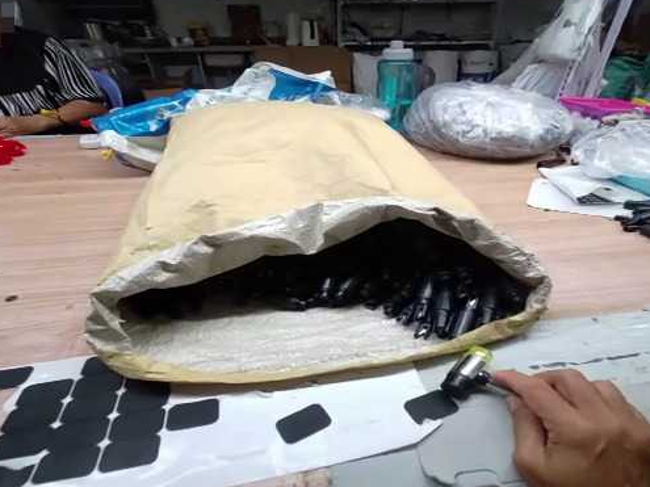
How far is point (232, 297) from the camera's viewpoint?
18.16 inches

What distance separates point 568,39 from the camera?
1085 mm

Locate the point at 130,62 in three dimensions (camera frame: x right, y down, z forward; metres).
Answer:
(-1.726, -2.149, 3.784)

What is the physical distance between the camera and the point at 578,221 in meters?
0.633

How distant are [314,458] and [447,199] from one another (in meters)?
0.390

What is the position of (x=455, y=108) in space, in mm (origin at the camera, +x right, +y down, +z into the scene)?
(291, -397, 889)

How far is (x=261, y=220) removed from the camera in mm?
424

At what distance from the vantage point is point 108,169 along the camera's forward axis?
93.8 centimetres

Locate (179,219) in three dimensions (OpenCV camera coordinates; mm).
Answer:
(-162, -35, 472)

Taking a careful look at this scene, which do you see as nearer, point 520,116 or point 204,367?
point 204,367

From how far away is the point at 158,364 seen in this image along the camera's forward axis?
0.358m

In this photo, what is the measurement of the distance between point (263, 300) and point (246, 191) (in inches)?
7.15

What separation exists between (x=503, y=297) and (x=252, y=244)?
27.1cm

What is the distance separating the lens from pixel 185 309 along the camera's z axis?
468mm

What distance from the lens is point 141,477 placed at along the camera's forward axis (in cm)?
29.5

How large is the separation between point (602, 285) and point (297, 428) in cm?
40.6

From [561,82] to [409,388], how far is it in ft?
4.669

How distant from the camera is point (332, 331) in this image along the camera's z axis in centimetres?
41.9

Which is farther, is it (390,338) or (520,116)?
(520,116)

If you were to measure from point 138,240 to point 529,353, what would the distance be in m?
0.430
